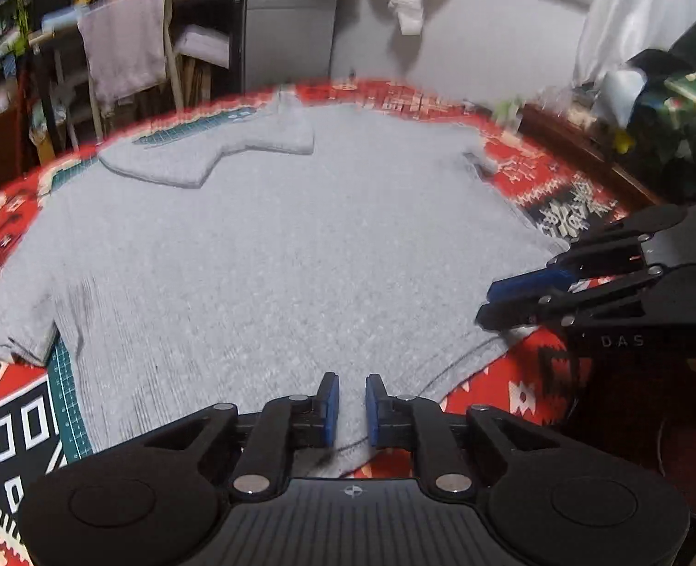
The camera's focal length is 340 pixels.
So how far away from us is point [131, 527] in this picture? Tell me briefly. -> 38 mm.
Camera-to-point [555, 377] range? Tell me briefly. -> Maybe 189 mm.
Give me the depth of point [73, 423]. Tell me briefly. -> Around 133 mm.
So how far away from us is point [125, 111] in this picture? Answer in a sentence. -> It's about 1260 mm away.
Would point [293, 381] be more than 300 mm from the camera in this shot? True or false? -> False
